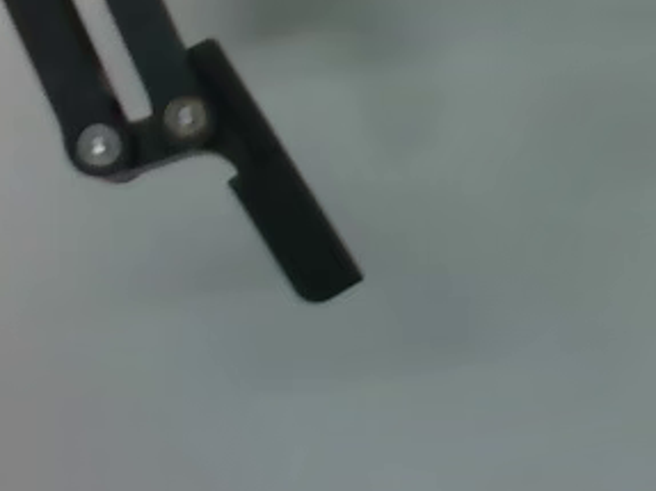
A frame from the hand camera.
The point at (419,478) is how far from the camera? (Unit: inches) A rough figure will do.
8 inches.
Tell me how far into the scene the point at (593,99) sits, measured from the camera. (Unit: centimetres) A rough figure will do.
Maybe 22 centimetres.
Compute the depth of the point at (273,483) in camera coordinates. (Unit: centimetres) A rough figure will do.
Around 22 centimetres.
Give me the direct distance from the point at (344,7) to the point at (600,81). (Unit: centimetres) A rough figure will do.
Around 5 centimetres.
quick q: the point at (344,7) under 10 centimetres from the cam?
No.
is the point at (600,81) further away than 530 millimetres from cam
No.
